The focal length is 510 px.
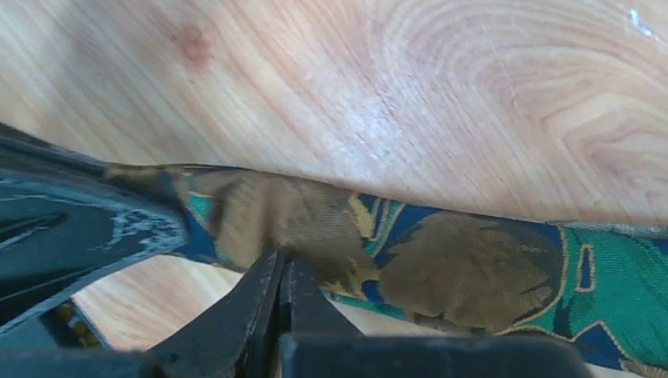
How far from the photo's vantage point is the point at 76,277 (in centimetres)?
13.9

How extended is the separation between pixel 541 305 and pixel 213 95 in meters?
0.116

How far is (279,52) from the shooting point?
0.509ft

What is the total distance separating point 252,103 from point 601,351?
11.9 centimetres

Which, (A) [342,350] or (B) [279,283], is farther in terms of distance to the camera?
(B) [279,283]

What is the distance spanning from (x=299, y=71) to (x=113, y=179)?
6.4cm

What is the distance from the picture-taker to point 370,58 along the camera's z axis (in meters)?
0.146

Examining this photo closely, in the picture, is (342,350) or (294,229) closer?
(342,350)

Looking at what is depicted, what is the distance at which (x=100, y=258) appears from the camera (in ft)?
0.463

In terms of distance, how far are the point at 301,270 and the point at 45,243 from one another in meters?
0.070

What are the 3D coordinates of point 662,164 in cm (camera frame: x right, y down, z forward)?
(7.8, -0.6, 12.4)

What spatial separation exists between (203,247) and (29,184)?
0.056m

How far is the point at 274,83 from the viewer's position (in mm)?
157

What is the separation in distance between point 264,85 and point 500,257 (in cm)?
8.6

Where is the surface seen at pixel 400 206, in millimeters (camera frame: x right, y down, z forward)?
(19, 5, 144)

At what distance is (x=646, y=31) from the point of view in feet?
0.400

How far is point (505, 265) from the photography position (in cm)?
13.3

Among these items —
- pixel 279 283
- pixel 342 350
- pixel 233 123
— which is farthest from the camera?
pixel 233 123

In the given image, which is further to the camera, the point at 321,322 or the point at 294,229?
the point at 294,229

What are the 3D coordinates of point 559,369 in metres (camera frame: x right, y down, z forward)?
(0.015, 0.012, 0.033)

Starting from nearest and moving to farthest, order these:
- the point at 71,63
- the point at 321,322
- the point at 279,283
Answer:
the point at 321,322 → the point at 279,283 → the point at 71,63

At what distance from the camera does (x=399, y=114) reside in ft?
0.474

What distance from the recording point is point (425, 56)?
140mm
